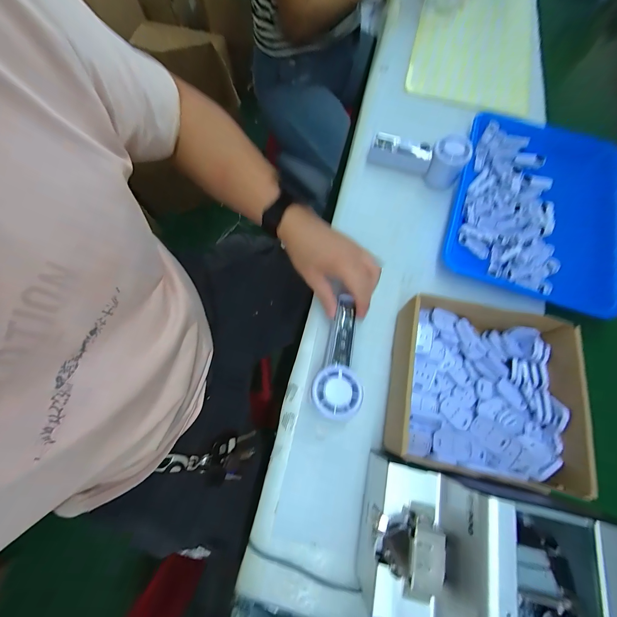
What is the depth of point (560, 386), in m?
0.310
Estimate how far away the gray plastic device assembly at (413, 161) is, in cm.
46.0
